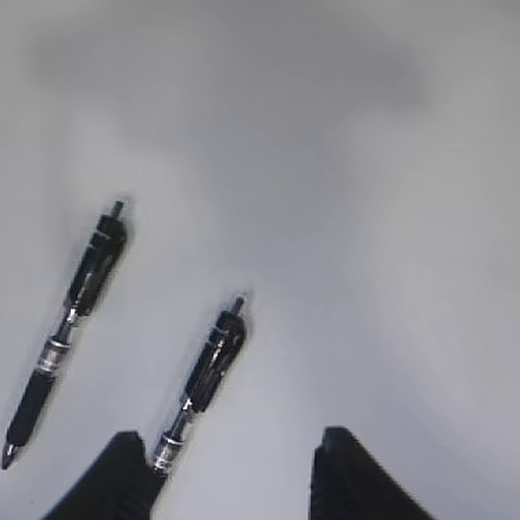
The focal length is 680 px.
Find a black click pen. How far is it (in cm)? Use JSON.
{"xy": [107, 243], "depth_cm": 32.2}
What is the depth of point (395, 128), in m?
0.296
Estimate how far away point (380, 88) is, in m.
0.296
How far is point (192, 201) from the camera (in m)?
0.320
